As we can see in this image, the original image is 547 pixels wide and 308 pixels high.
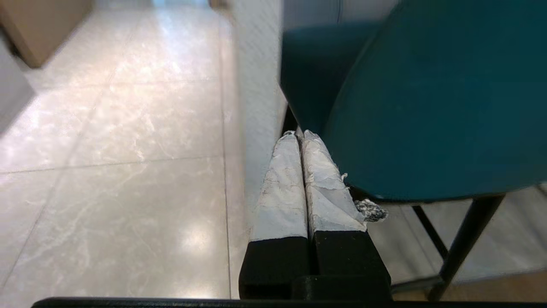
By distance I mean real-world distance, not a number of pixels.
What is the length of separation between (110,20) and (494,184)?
8.619 ft

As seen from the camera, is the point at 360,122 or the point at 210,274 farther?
the point at 210,274

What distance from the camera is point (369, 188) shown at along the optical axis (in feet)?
1.085

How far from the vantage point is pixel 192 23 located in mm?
2167

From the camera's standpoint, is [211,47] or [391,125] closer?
[391,125]

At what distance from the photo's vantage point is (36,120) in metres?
1.265

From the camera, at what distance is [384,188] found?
1.059ft

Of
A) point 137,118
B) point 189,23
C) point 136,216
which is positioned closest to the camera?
point 136,216

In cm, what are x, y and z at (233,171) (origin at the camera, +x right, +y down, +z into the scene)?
(-15.7, 5.7, 110.8)

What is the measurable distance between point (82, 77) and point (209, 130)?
34.90 inches

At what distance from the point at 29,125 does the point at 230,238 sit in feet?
3.600

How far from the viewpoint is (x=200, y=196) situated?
3.336 ft

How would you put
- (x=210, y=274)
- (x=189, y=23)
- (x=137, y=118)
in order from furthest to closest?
(x=189, y=23) > (x=137, y=118) > (x=210, y=274)

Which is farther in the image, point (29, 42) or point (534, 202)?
point (29, 42)

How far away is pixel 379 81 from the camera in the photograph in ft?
0.800

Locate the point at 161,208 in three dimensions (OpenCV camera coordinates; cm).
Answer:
(-39.2, 17.8, 97.1)

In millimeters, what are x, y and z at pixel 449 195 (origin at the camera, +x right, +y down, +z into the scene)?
(207, 45, 322)

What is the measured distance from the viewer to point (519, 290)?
2.741ft

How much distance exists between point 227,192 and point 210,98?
0.632 m

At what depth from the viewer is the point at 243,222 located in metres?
0.952

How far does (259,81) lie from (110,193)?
3.153ft

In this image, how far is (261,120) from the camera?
298 mm

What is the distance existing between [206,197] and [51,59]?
146.7 cm
